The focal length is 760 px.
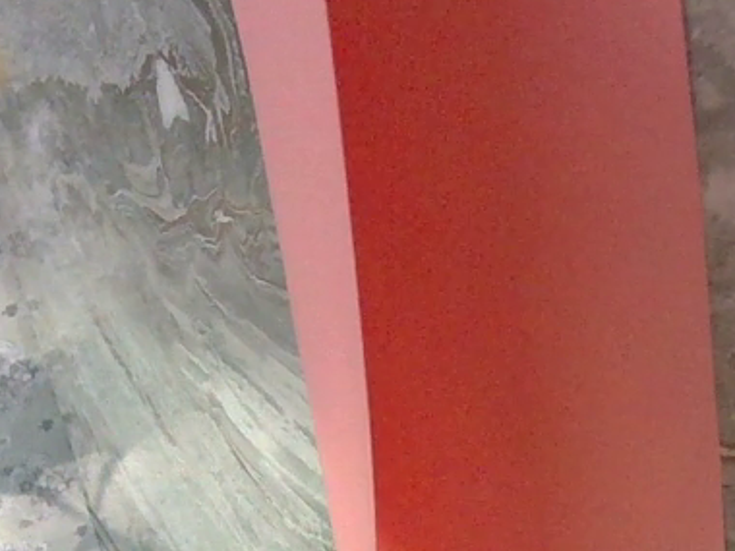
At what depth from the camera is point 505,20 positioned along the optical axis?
0.272ft

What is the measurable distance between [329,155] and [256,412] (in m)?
0.102

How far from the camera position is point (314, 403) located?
173 mm

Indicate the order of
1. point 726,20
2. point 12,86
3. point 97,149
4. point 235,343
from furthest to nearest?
point 12,86
point 97,149
point 235,343
point 726,20

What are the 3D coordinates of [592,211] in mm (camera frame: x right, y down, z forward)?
(24, -7, 82)

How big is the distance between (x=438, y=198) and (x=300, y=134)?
0.200ft

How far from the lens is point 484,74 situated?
0.279ft

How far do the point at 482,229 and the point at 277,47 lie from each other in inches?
2.85

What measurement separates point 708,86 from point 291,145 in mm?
88

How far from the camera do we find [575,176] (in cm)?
8.3

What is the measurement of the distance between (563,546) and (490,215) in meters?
0.043

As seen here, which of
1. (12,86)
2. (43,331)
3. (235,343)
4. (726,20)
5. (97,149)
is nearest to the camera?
(726,20)

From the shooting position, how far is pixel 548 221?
8.5 centimetres

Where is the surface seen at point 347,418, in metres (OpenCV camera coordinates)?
(-0.004, 0.031, 0.160)

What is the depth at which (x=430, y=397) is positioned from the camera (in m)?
0.092

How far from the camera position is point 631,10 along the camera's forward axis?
2.99 inches

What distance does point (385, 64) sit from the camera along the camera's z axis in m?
0.087

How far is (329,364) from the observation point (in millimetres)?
160

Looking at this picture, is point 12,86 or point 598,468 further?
point 12,86

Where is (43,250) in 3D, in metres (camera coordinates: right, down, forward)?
(-0.210, -0.016, 0.491)

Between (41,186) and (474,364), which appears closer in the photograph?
(474,364)

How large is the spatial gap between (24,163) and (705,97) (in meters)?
0.454

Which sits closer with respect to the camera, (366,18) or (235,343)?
(366,18)
